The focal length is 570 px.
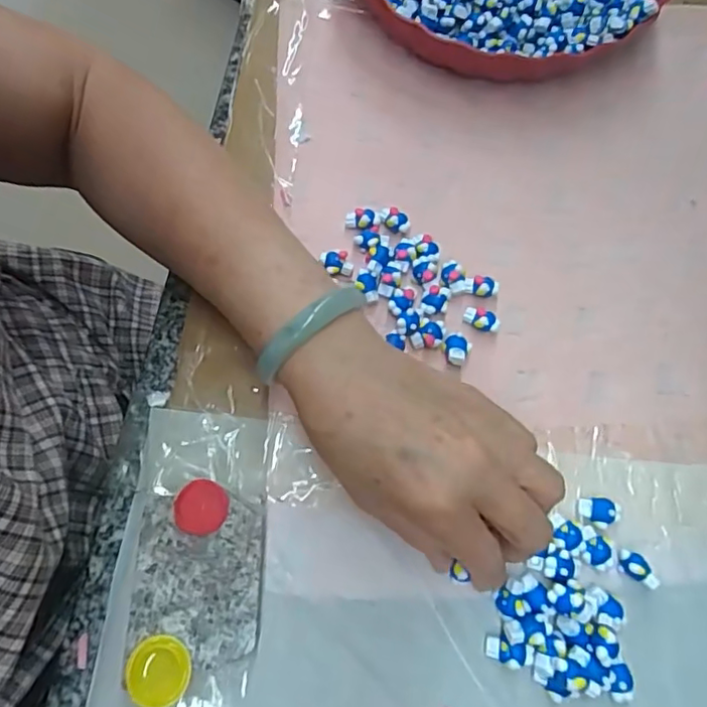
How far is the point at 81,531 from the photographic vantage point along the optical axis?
0.34 meters

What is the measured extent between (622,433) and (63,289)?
0.38 meters

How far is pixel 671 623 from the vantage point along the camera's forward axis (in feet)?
1.02

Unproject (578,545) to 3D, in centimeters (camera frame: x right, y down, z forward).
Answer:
(11.7, 9.9, 31.1)

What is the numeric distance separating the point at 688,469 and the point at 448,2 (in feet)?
1.11

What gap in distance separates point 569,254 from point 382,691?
0.28 m

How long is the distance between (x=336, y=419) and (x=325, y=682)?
0.444 feet

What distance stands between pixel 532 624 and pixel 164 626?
176 millimetres

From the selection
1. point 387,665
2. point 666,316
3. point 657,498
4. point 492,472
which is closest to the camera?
point 492,472

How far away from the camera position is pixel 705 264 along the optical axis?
0.38 metres

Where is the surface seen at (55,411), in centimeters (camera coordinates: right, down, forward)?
(-16.3, 3.0, 30.7)

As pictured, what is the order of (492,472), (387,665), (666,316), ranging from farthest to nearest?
(666,316)
(387,665)
(492,472)

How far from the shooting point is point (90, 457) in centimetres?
33.8

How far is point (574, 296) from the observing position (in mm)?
368

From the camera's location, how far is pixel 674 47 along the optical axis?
1.489 feet

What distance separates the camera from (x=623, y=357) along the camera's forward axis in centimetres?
35.8

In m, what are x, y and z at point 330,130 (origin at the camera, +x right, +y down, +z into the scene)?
(-0.016, -0.161, 0.395)

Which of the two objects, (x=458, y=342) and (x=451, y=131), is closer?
(x=458, y=342)

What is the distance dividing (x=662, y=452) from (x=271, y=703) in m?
0.25

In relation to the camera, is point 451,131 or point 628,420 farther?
point 451,131

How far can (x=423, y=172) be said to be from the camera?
39.0 centimetres

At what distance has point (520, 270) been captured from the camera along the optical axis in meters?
0.37
